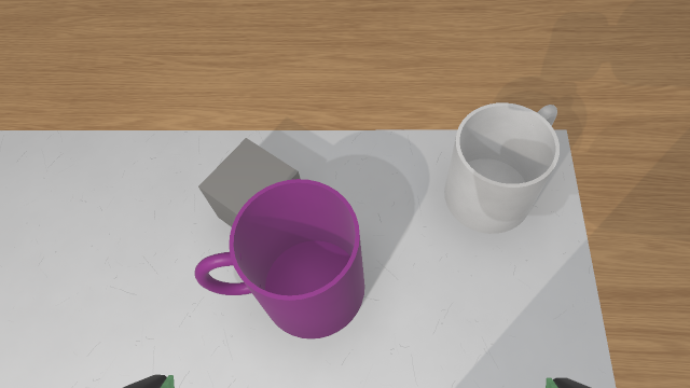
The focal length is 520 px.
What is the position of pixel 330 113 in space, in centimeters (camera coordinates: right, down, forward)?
(-1.5, -8.2, 52.6)

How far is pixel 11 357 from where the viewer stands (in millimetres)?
428

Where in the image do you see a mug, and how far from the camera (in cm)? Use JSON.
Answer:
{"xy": [295, 258], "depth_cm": 44.9}

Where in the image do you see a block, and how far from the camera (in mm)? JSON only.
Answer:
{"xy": [243, 179], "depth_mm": 426}

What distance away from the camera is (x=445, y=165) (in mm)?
488

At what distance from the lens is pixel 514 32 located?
0.561 meters

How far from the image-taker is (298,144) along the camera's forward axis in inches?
20.07

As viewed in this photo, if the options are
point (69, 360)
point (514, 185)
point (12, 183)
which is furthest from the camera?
point (12, 183)

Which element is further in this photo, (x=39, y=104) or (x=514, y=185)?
(x=39, y=104)

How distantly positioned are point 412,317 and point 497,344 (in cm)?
6.9

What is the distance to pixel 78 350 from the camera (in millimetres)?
427

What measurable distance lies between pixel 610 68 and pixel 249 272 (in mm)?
418

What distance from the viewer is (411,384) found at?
0.398 metres

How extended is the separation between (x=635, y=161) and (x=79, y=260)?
1.698ft

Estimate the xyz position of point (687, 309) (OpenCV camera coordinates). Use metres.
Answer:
(0.273, 0.092, 0.411)

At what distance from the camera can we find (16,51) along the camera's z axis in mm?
598

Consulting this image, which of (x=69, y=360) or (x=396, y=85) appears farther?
(x=396, y=85)

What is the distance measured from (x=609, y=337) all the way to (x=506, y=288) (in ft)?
0.279

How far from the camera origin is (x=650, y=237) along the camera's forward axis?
17.38 inches
